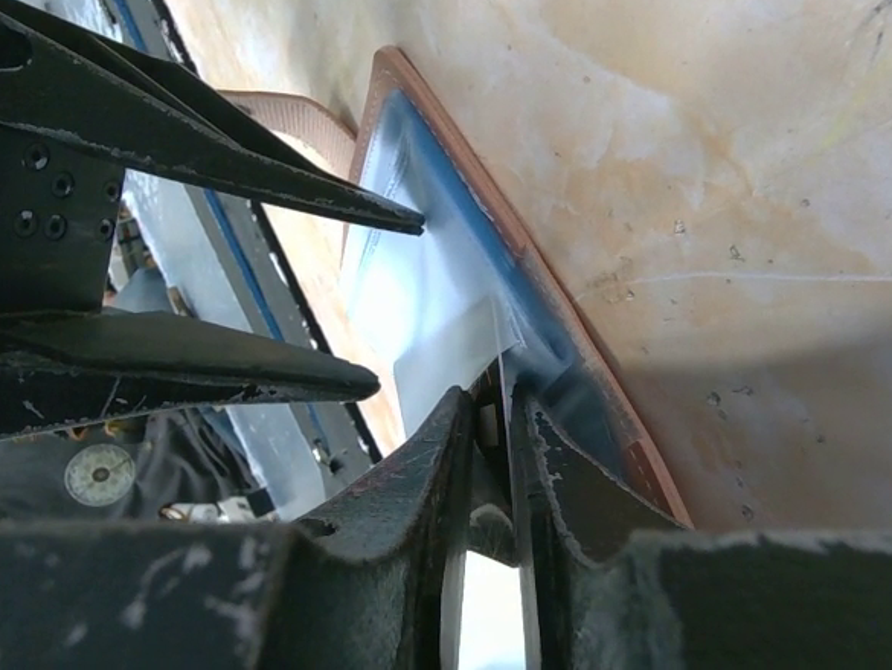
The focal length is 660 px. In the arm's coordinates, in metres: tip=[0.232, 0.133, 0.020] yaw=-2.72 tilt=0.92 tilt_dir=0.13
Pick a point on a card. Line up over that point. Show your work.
Card: at (500, 342)
Where the gripper would land: (495, 398)
Offset right in the image ≈ -0.003 m
Offset up in the image ≈ 0.012 m
Image right, in the arm's axes = (cos(yaw), sin(yaw)) = (cos(-2.72), sin(-2.72)) = (-0.912, -0.409)
Image up, in the arm's axes = (-sin(yaw), cos(yaw)) = (0.409, -0.912)
Move = offset right * image right + offset up * image up = -0.003 * (-0.912, -0.409) + 0.012 * (0.409, -0.912) = (0.008, -0.010) m
Target = tip + move = (0.232, 0.133) + (0.008, -0.010) = (0.240, 0.123) m
Distance to move = sqrt(0.008^2 + (-0.010)^2) = 0.013 m
Lined up already (within 0.02 m)? 0.013 < 0.02, so yes
